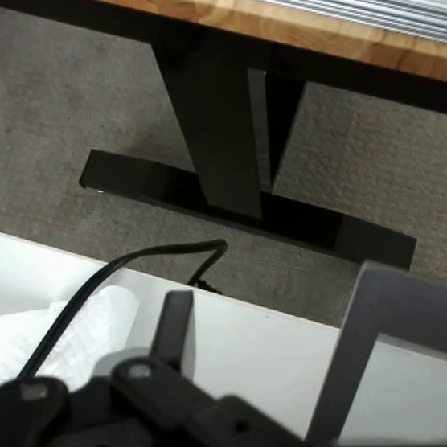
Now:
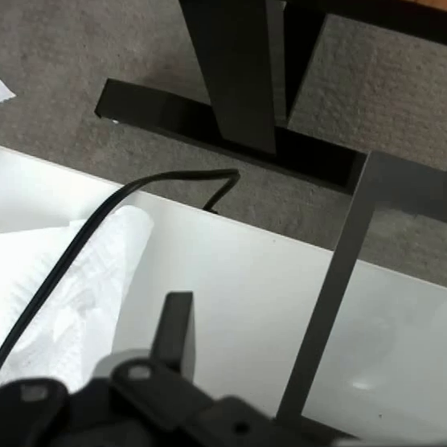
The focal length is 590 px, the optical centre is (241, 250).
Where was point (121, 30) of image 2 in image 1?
[105, 102]
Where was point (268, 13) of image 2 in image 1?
[249, 82]
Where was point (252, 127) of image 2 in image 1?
[237, 193]
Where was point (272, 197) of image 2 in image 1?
[260, 261]
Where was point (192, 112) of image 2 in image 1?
[177, 180]
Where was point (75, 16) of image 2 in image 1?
[59, 90]
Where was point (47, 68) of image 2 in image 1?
[30, 141]
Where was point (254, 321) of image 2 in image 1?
hidden
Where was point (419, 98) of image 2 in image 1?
[401, 159]
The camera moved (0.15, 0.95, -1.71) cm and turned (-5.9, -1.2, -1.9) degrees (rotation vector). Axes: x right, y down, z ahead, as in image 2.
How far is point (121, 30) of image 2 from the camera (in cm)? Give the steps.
Same point in image 1: (105, 102)
Lens distortion: small
Without the rotation = (105, 102) rotated by (5.9, 1.2, 1.9) degrees = (120, 32)
Shift in y = 32 - 30 = 2 px, too small to triangulate
Estimated depth ~ 126.2 cm
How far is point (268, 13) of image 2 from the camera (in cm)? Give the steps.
Same point in image 1: (249, 82)
Lens distortion: small
Without the rotation = (249, 82) rotated by (5.9, 1.2, 1.9) degrees = (269, 15)
Shift in y = 15 - 13 = 2 px, too small to triangulate
Estimated depth ~ 58.4 cm
